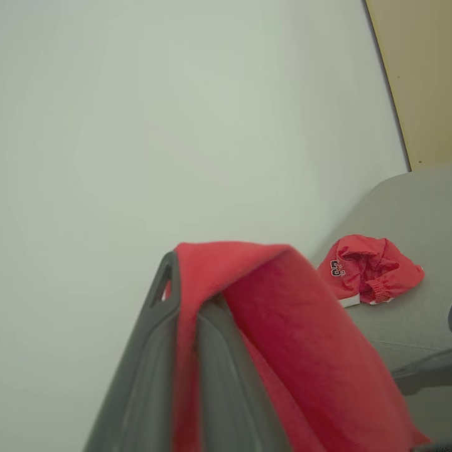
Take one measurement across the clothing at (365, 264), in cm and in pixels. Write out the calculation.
Actual size ≈ 13.5 cm
Edge pixels: (344, 236), (391, 299)
Apparent size = √((391 − 344)² + (299 − 236)²) = 79 px
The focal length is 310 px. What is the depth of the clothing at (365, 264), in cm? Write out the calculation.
Distance from the camera = focal length × actual size ÷ apparent size = 310 × 13.5 ÷ 79 = 53.0 cm
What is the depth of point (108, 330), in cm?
51.6
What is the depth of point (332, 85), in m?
1.173
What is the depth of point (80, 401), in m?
0.472
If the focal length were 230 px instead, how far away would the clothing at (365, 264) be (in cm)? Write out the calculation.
Distance from the camera = focal length × actual size ÷ apparent size = 230 × 13.5 ÷ 79 = 39.3 cm
